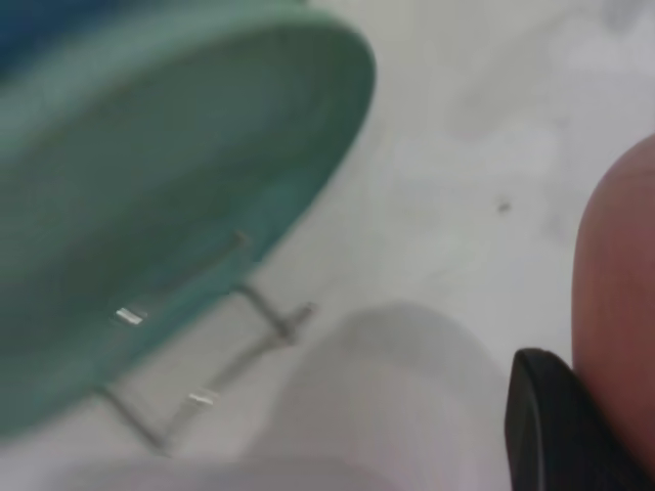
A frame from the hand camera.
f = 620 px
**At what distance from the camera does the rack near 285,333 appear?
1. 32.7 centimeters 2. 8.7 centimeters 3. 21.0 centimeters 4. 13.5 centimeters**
1. 32.7 centimeters

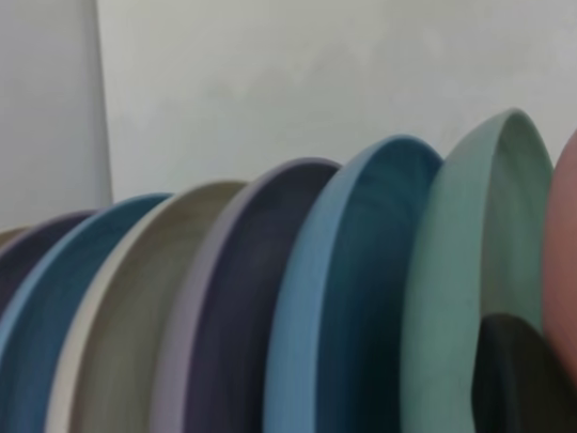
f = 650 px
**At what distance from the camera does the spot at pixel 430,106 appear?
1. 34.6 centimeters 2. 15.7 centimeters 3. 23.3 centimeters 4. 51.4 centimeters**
1. 34.6 centimeters

